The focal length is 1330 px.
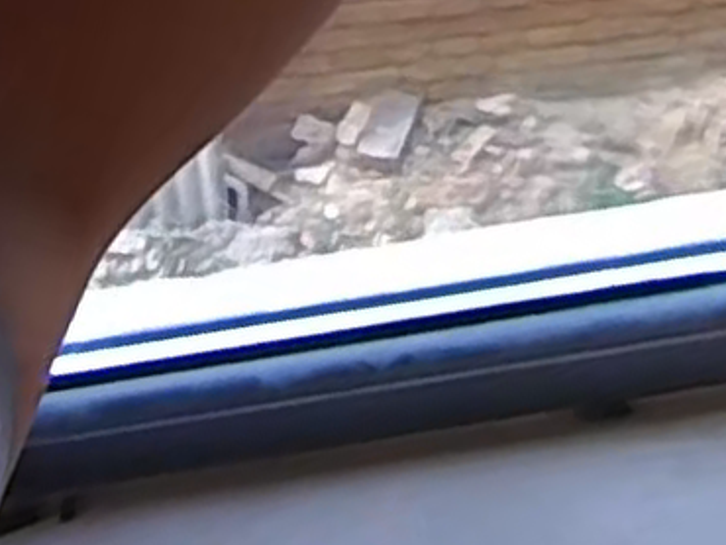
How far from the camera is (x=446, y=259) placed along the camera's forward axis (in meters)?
0.906

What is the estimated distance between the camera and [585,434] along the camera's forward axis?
2.622 feet

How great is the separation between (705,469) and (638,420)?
1.89 inches

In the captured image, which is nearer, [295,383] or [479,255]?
[295,383]

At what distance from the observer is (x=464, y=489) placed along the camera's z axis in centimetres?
75.9

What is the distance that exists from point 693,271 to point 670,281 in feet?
0.047

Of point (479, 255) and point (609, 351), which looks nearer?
point (609, 351)

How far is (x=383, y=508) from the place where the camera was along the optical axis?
746mm

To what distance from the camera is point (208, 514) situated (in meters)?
0.745

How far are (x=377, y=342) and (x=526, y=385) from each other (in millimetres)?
93

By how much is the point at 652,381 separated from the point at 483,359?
10.5 centimetres

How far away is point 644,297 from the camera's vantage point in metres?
0.770

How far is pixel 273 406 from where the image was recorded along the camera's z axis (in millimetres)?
736

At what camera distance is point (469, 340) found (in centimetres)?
75.2

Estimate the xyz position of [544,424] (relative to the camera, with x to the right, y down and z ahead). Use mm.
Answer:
(107, 90, 799)

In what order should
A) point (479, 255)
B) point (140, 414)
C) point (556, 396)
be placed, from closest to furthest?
point (140, 414)
point (556, 396)
point (479, 255)

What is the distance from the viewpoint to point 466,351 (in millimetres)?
750

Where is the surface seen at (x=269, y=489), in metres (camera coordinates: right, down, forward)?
(-0.053, 0.124, 0.757)

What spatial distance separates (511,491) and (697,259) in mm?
170

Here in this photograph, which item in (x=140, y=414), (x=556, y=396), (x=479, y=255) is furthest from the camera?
(x=479, y=255)

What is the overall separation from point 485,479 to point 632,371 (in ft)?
0.350

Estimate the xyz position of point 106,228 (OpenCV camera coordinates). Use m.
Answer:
(-0.065, -0.011, 0.337)
